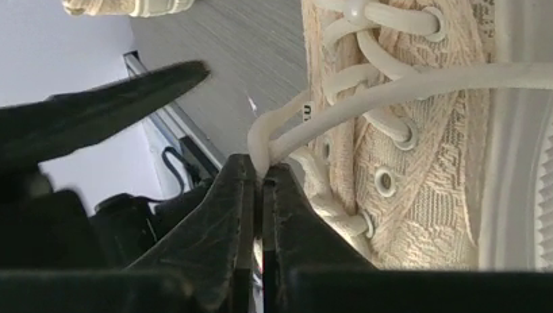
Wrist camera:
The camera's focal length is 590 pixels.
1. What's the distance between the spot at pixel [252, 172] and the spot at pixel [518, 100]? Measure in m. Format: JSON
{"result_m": 0.067}
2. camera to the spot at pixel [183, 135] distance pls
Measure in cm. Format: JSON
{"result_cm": 63.8}
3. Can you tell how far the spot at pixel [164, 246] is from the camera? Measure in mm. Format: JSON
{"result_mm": 87}
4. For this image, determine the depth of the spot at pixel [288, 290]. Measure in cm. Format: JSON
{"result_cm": 4.0}
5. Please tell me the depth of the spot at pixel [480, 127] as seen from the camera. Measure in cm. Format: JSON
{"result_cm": 14.3}
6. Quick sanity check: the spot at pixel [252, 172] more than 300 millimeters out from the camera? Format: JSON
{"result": false}
